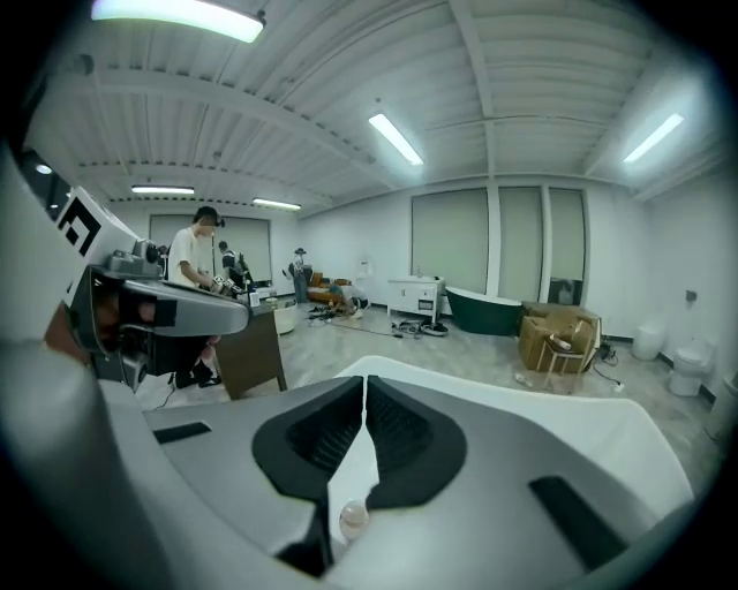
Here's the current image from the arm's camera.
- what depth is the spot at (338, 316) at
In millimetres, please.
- 3591 millimetres
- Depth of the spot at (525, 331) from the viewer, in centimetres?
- 173.7 centimetres
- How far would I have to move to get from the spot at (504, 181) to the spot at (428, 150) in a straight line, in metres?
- 1.526 metres
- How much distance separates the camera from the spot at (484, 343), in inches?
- 85.9 inches
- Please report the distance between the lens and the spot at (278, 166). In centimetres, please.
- 258.0 centimetres
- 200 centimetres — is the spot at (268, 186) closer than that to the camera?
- no
